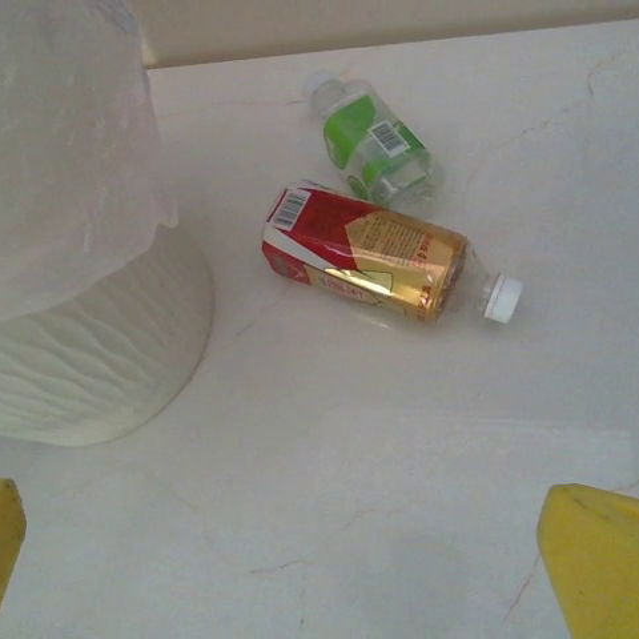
### If this photo were turned upside down, which would then appear higher in it: the red-and-gold bottle at <369, 253> or the green-labelled bottle at <372, 140>?
the red-and-gold bottle

### Reading the camera's view from left to right, is the gripper reached after the red-and-gold bottle at <369, 253>?
no

